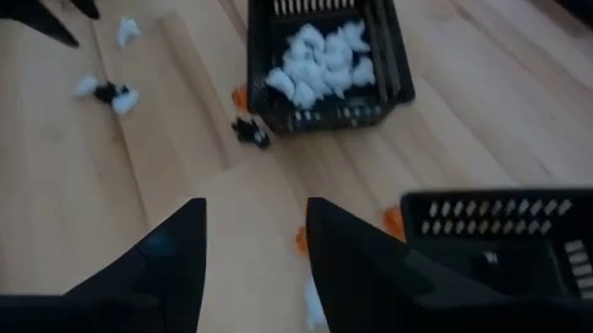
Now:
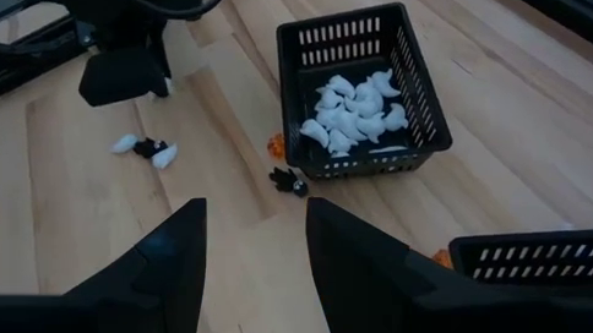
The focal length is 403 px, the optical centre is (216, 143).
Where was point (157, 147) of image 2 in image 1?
[118, 92]
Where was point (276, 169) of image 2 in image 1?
[239, 120]
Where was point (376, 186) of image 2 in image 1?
[338, 140]
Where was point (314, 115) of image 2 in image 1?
[281, 65]
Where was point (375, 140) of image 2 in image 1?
[341, 95]
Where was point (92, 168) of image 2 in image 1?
[50, 111]
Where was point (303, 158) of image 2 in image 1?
[267, 109]
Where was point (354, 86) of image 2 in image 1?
[324, 37]
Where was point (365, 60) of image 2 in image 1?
[339, 13]
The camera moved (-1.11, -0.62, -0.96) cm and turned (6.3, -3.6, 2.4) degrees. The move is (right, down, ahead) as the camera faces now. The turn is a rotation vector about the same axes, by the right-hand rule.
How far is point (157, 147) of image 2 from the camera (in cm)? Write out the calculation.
Same point in image 1: (118, 92)
Lens distortion: small
Corrected for the turn = (118, 92) rotated by (-6.3, 3.6, -2.4) degrees = (144, 140)
Shift in x = 144 − 157 = -13 px
Pixels from centre = 144 − 216 = -72 px
Depth = (focal length × move right − pixels from centre × move ahead) / shift = (403 × (-1.11) − (-72) × (-0.96)) / (-13) = (-447.33 − 69.12) / (-13) = -516.45 / (-13) = 39.7 cm
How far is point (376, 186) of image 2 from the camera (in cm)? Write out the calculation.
Same point in image 1: (338, 140)
Lens distortion: small
Corrected for the turn = (338, 140) rotated by (-6.3, 3.6, -2.4) degrees = (368, 179)
Shift in x = 368 − 376 = -8 px, too small to triangulate
Depth by eye ≈ 32.2 cm
